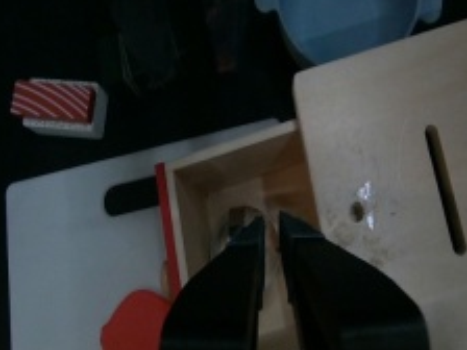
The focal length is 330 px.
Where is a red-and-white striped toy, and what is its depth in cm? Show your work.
Position in the image: (61, 107)
Edges: (11, 104), (104, 111)
Apparent span = √((104 - 11)² + (111 - 104)²) = 93 px
True span ≈ 8.3 cm
Distance from the camera = focal length × true span / apparent span = 330 × 8.3 / 93 = 29.5 cm
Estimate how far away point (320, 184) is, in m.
0.19
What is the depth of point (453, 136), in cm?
19.2
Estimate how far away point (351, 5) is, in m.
0.31
